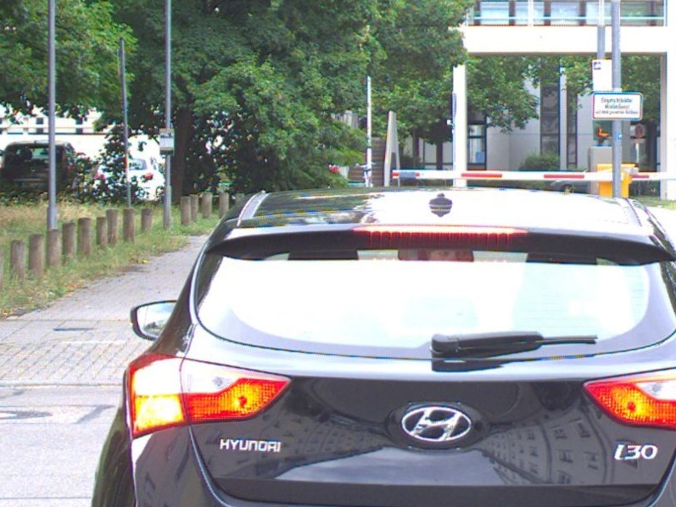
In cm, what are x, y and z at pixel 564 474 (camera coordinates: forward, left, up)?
(690, -54, -52)

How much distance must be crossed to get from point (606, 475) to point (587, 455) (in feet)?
0.23

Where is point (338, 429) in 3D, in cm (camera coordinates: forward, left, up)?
(698, 0, -42)

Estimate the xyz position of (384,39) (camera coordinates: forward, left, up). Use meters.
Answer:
(58.18, -0.94, 4.27)

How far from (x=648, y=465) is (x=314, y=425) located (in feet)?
2.66

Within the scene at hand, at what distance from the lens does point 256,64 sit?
5379 cm

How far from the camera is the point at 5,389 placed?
817 inches

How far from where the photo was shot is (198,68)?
54460 millimetres

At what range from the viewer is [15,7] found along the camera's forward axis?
4730 centimetres

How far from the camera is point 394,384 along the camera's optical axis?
23.1 feet

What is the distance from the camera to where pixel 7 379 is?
21.3 m

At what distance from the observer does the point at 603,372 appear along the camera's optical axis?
706 centimetres

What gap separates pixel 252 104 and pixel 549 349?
4639cm

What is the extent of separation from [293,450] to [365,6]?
4961cm

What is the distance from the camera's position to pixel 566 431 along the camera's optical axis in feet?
22.7

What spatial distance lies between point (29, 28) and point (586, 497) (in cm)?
4449

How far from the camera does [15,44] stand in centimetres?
4594
